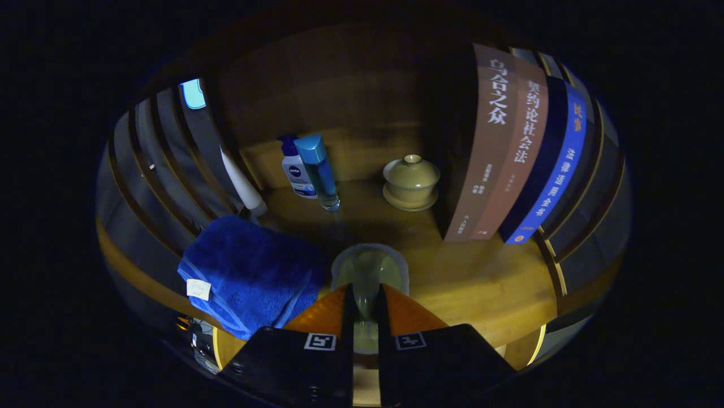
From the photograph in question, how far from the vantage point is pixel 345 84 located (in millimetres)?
204

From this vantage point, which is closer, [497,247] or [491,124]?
[491,124]

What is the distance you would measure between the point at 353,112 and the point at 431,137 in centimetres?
13.2

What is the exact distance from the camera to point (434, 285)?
188mm

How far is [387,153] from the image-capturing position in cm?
29.9

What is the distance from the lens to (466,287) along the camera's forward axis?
0.18 meters

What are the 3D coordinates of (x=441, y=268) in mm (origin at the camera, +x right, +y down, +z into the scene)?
(91, 79, 202)

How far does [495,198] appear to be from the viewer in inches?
6.21

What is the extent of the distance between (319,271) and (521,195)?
10.08 inches

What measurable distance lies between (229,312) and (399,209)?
279 millimetres

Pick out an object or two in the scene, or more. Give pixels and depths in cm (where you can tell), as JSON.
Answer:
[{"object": "pale green spoon-like dish", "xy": [370, 272]}, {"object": "lidded cup", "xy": [411, 180], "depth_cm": 23.2}, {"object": "folded blue towel", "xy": [249, 275], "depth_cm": 15.7}]

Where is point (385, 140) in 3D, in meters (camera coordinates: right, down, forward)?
(0.031, -0.132, 0.279)

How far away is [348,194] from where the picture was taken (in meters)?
0.32

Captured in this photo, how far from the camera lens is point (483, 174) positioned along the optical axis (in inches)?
5.50

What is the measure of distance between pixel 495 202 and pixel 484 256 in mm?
90

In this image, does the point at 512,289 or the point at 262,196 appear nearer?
the point at 512,289

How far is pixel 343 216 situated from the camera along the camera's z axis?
288mm

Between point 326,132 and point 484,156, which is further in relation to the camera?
point 326,132
